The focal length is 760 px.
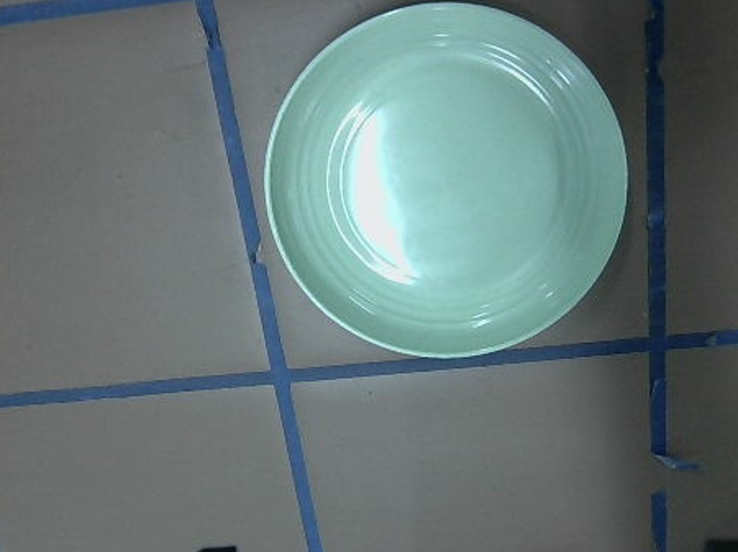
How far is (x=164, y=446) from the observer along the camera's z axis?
52.4 centimetres

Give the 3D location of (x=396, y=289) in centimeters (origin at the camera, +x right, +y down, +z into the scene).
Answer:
(1.7, 0.8, 46.2)

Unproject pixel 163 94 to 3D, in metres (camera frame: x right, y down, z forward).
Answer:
(-0.116, -0.103, 0.438)

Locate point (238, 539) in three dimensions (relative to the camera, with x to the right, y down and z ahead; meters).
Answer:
(-0.093, 0.189, 0.547)

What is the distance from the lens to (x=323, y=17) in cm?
41.4

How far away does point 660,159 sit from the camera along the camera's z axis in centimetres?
42.2

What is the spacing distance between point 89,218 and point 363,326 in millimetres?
178

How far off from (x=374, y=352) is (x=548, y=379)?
11.2cm

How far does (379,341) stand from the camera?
18.29 inches

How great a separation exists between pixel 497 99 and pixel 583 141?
5.3 centimetres

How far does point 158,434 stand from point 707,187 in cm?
38.4

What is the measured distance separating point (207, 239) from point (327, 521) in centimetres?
21.7

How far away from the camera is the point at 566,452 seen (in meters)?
0.495

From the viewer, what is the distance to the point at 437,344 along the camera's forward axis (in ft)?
1.522

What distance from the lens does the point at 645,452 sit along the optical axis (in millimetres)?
489

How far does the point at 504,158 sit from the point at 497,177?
0.012 metres

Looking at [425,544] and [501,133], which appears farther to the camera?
[425,544]

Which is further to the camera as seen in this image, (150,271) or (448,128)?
(150,271)

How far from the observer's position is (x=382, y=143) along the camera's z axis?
0.432 m

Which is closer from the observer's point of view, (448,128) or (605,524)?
(448,128)

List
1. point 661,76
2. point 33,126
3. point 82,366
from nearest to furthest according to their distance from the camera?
point 661,76 < point 33,126 < point 82,366

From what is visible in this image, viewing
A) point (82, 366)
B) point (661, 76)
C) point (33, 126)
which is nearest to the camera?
point (661, 76)

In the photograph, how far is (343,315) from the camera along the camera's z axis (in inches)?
18.20
